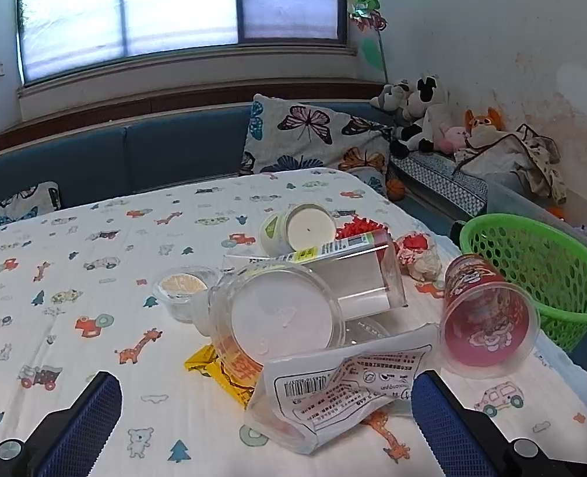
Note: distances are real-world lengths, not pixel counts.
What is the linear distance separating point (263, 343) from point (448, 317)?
15.5 cm

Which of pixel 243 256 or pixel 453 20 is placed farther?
pixel 453 20

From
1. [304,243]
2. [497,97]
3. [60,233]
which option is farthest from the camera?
[497,97]

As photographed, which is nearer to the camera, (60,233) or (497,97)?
(60,233)

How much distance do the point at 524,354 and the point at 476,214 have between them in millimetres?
884

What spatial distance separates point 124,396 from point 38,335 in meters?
0.151

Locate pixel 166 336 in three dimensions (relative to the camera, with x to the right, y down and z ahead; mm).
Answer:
(-120, 92, 317)

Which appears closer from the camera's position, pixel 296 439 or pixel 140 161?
pixel 296 439

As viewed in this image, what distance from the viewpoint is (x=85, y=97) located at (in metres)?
1.703

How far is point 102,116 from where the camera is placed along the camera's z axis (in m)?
1.440

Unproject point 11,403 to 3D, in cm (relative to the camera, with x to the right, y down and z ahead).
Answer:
(-25.0, 14.2, 22.2)

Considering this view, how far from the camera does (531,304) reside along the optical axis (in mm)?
238

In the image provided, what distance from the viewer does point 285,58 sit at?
199.4 cm

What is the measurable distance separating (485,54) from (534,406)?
1369mm

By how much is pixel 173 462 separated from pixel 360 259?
7.71 inches

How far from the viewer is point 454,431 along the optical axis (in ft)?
0.251

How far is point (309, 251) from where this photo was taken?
0.271 m

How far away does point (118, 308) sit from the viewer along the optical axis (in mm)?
351

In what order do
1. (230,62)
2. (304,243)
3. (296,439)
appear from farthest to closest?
(230,62) > (304,243) > (296,439)

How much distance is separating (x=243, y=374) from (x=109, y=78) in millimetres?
2048

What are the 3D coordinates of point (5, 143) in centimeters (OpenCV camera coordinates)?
(-138.3, -51.2, 129.8)

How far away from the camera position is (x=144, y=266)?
1.400ft

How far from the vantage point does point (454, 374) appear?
0.897 ft
